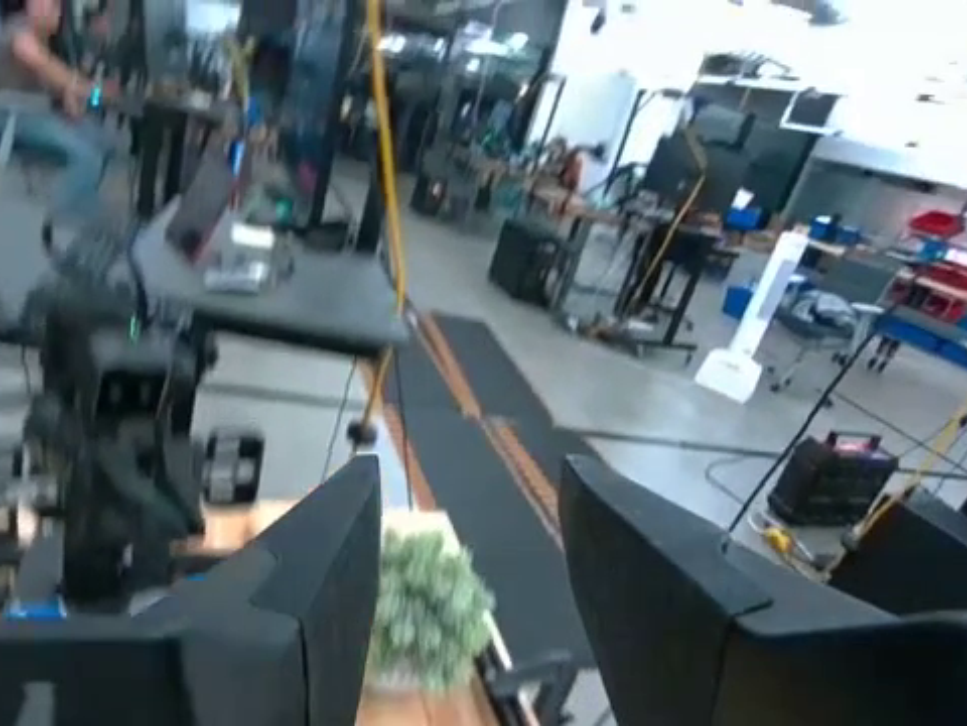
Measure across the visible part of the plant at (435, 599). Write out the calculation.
True span ≈ 12.3 cm
Edges: (425, 687), (443, 537)
Span in pixels = √((443 − 425)² + (687 − 537)²) = 151 px
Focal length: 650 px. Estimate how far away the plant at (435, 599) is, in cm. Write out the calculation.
Distance from the camera = focal length × true span / span in pixels = 650 × 12.3 / 151 = 52.9 cm
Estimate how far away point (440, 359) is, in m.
3.614
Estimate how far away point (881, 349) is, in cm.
544.0
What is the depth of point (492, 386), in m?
3.460
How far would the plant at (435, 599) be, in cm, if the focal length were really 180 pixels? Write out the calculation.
Distance from the camera = focal length × true span / span in pixels = 180 × 12.3 / 151 = 14.7 cm
